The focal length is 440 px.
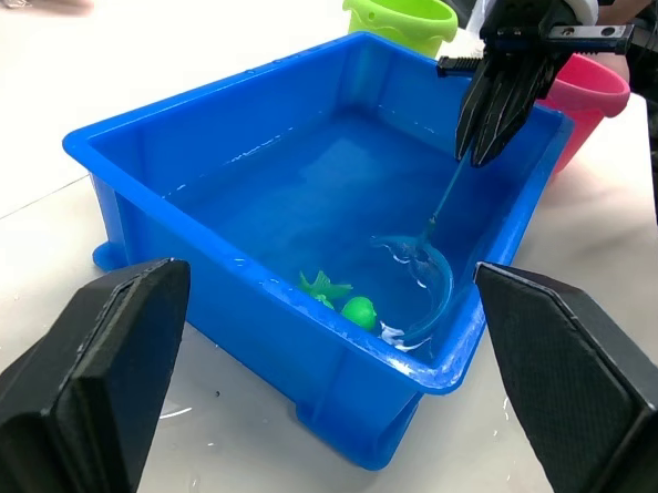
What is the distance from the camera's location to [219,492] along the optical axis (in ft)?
0.57

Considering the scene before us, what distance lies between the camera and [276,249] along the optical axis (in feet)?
0.85

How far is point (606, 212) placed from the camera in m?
0.41

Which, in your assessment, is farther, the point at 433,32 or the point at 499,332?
the point at 433,32

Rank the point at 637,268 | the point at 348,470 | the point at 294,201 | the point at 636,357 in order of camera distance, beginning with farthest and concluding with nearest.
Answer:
1. the point at 637,268
2. the point at 294,201
3. the point at 348,470
4. the point at 636,357

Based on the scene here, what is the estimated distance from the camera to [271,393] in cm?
20.7

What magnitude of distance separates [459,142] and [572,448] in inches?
8.15

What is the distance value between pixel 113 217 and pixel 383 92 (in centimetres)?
25.5

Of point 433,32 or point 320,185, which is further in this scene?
point 433,32

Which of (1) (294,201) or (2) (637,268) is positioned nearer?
(1) (294,201)

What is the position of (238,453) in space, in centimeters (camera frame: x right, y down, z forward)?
(-3.9, 8.9, 18.5)

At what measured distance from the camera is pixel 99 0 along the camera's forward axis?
53.0 centimetres

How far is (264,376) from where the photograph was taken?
206 millimetres

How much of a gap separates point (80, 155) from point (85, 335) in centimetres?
14.8

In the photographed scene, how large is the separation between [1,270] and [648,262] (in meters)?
0.47

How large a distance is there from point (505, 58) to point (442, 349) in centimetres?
18.7

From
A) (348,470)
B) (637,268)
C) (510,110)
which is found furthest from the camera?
(637,268)

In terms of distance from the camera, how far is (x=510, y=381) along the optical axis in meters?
0.09

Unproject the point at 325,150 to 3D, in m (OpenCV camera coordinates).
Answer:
(-0.004, -0.079, 0.360)

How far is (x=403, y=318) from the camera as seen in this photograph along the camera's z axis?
0.24 meters

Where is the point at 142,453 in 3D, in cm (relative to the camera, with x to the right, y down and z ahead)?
(-3.1, 3.4, 7.0)

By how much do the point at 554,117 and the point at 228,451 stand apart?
1.007 ft

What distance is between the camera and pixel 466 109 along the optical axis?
0.25 m
